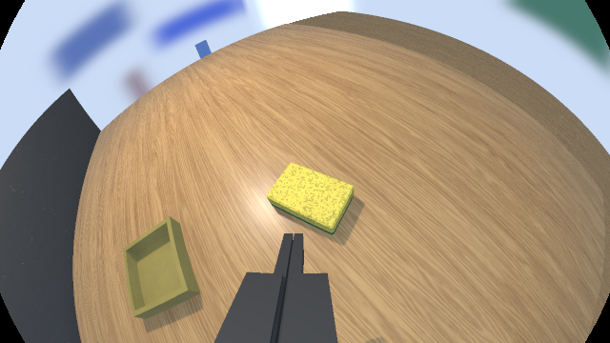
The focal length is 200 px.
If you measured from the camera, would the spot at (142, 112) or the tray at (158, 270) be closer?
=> The tray at (158, 270)
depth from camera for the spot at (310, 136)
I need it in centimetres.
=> 33.6 centimetres
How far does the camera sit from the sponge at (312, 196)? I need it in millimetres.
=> 238 millimetres
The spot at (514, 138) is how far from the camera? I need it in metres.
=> 0.260 metres
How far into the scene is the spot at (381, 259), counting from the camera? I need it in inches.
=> 8.0 inches
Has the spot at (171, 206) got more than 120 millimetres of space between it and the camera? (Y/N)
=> Y
